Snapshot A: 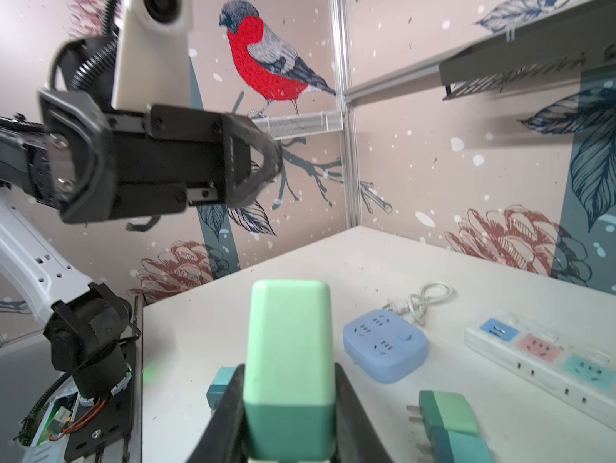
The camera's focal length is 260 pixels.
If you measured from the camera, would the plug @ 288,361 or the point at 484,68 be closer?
plug @ 288,361
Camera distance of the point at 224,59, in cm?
67.2
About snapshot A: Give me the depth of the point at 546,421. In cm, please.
29.6
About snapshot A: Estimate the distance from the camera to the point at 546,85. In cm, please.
50.7
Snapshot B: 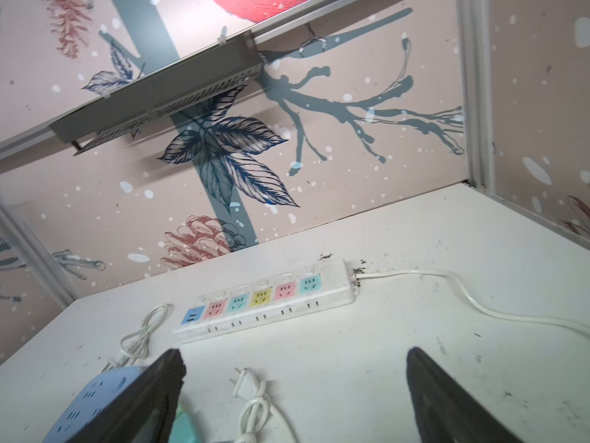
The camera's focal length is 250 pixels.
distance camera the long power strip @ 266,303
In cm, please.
39.1
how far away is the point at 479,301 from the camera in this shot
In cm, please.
30.7
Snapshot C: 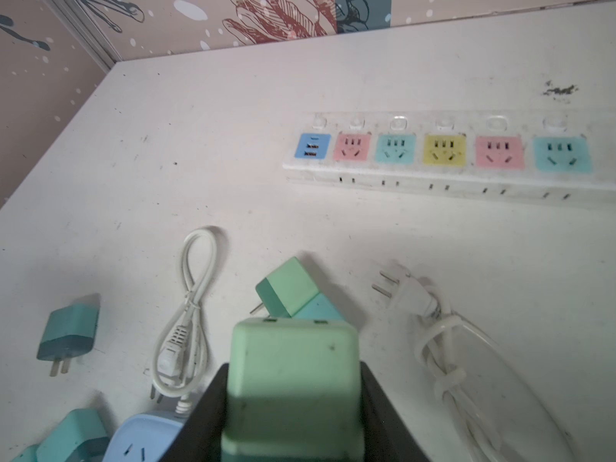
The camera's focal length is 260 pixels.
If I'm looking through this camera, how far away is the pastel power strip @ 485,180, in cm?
22.6
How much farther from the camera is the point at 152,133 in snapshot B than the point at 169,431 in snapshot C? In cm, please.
42.5
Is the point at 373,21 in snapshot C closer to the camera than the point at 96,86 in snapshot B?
Yes
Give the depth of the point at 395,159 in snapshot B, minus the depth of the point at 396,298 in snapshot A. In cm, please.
7.9
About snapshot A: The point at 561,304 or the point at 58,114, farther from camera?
point at 561,304
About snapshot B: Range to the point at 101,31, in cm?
53.6
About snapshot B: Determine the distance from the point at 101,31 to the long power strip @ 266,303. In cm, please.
65.2
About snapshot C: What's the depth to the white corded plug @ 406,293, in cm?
20.2
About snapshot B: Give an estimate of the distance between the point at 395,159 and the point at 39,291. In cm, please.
105.8
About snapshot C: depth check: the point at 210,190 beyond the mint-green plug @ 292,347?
Yes
